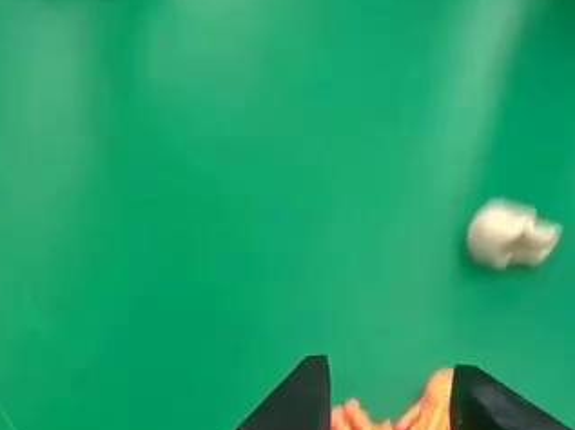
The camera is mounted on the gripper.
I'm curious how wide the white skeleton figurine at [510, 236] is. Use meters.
0.032

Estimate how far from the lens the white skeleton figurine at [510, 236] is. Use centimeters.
21.3

